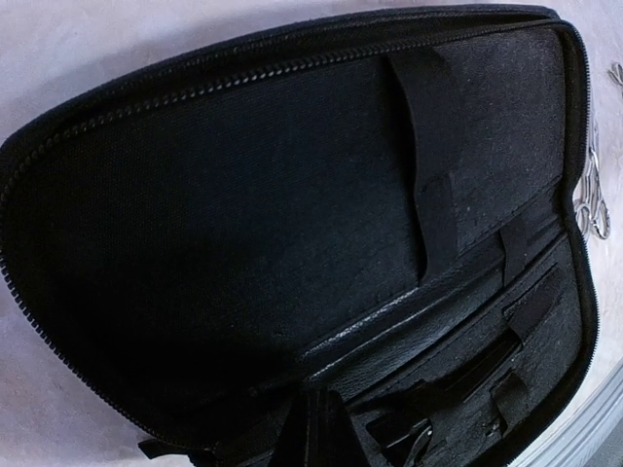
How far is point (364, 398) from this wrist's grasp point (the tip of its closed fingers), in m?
0.030

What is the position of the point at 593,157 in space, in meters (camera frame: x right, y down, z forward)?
(0.199, -0.055, 0.182)

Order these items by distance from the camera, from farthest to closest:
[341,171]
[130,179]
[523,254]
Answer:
[523,254]
[341,171]
[130,179]

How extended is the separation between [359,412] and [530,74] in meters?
0.146

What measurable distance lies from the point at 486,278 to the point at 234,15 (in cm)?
14.0

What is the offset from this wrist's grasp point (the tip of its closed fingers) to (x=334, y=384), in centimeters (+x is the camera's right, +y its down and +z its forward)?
(0.6, 0.1, 1.7)

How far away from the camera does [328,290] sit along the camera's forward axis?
98 mm

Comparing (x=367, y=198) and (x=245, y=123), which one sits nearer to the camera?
(x=245, y=123)

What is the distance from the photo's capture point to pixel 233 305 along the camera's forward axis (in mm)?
86

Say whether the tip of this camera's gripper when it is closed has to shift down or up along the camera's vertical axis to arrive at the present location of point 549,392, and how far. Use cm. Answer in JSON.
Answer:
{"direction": "down", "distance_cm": 4.3}

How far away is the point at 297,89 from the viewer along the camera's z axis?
7.3 cm

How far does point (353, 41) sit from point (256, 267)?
6.0 cm

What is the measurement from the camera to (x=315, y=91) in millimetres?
75

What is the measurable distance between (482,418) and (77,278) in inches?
6.76

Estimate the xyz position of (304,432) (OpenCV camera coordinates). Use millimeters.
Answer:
(-2, 45, 70)

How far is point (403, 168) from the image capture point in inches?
3.69

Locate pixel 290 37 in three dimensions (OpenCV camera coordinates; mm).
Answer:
(-5, -43, 67)

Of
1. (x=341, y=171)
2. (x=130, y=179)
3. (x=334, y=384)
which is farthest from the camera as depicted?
(x=334, y=384)

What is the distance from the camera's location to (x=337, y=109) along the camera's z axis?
79 mm

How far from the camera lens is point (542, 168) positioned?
0.430 feet

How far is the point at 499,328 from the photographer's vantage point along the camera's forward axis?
0.456 ft

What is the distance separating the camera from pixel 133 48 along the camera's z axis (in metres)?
0.088

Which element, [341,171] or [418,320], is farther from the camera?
[418,320]

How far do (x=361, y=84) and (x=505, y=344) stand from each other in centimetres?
13.3

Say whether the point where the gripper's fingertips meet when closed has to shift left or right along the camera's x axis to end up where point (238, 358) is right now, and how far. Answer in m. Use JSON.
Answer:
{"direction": "left", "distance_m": 0.023}

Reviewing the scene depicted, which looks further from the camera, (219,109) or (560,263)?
(560,263)

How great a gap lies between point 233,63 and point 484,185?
0.095m
